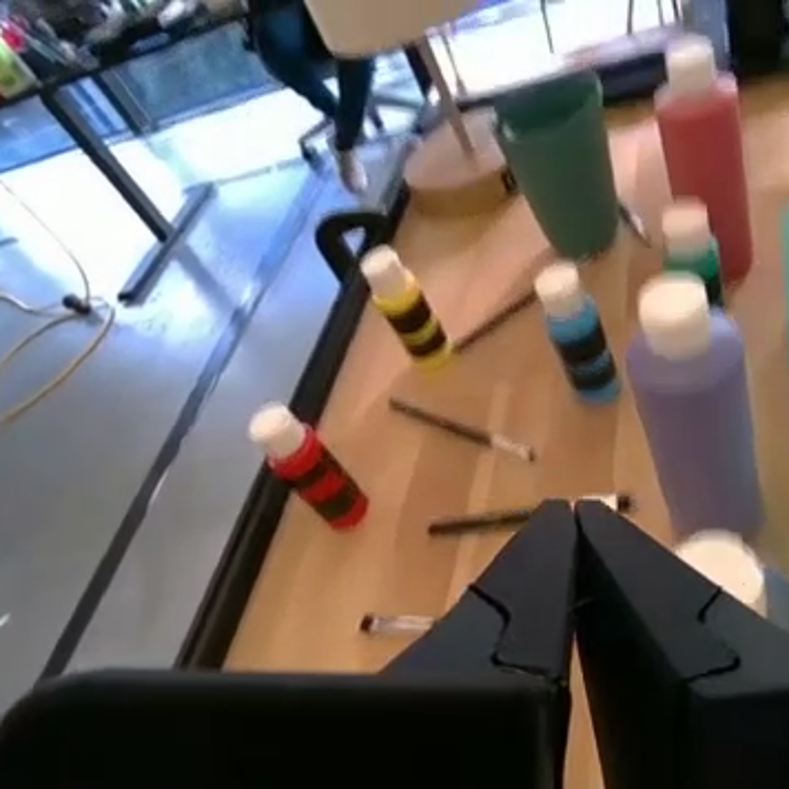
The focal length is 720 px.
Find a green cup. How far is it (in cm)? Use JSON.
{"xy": [550, 131], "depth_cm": 49.7}
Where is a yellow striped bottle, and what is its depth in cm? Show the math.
Location: (397, 298)
Endpoints: (367, 253), (444, 361)
Span in the image = sqrt((444 - 367)^2 + (361 - 253)^2) = 133 px
Actual span ≈ 10.3 cm
Distance from the camera = focal length * actual span / span in the image = 720 * 10.3 / 133 = 55.8 cm
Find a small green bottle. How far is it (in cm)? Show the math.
Location: (688, 255)
Endpoints: (662, 257), (718, 251)
Span in the image = sqrt((718 - 662)^2 + (257 - 251)^2) = 56 px
Actual span ≈ 3.3 cm
Distance from the camera = focal length * actual span / span in the image = 720 * 3.3 / 56 = 42.4 cm
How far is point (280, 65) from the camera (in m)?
2.333
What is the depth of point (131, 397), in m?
2.320
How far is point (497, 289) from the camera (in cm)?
60.2
